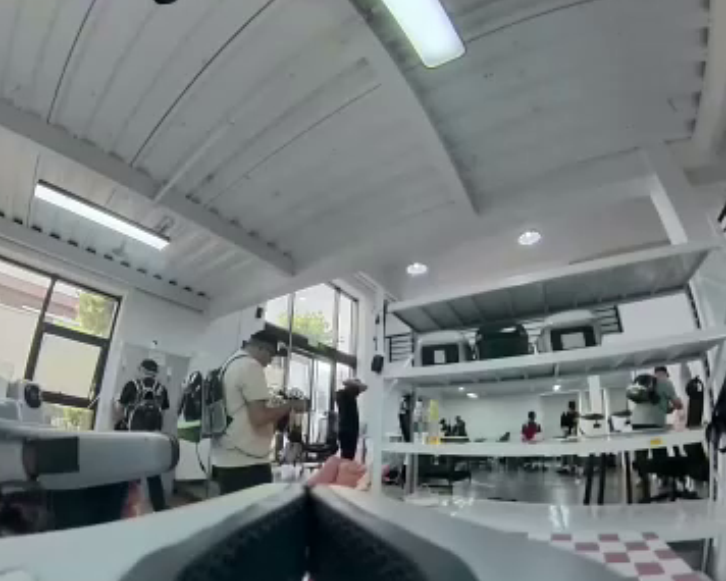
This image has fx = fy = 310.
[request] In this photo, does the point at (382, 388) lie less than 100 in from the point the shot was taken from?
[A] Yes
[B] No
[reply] A
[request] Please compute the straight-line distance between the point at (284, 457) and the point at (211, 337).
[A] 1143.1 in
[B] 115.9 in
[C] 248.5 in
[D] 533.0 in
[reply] B
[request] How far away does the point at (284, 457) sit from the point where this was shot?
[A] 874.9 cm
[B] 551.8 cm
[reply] B
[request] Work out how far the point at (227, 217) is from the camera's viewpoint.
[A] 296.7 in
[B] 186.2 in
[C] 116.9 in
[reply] C
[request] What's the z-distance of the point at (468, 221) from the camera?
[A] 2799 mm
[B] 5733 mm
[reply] A
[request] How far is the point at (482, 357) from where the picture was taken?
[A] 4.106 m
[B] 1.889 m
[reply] B
